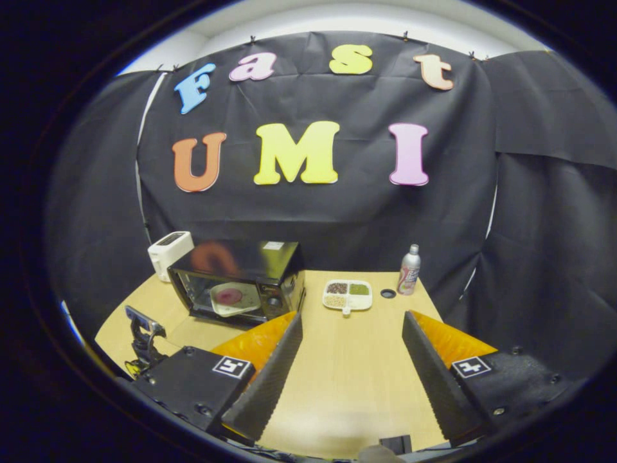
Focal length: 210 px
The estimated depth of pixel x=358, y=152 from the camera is 29in.
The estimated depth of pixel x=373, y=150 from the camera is 28in.
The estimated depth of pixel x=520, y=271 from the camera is 17in.
